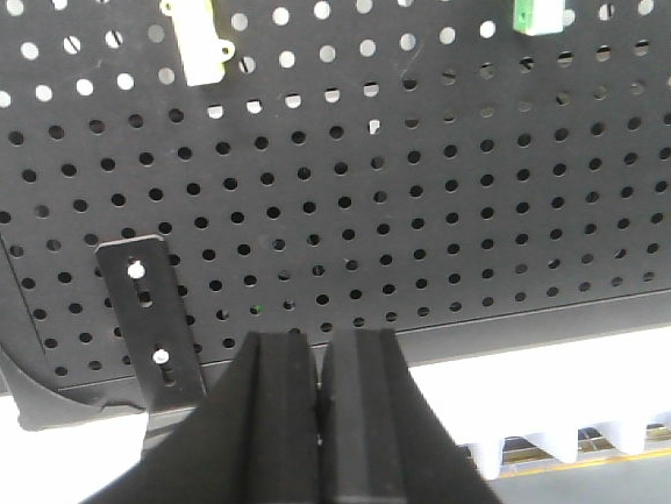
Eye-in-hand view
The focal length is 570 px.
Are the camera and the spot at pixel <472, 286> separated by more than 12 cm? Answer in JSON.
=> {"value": true}
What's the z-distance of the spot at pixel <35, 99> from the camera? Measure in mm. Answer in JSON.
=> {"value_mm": 215}
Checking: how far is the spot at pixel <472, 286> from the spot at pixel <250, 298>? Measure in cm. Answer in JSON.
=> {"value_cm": 10}
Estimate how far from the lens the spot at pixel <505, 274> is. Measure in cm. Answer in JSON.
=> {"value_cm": 27}
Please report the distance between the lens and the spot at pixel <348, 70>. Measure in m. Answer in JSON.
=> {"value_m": 0.22}
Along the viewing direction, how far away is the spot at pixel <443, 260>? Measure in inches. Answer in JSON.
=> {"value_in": 11}
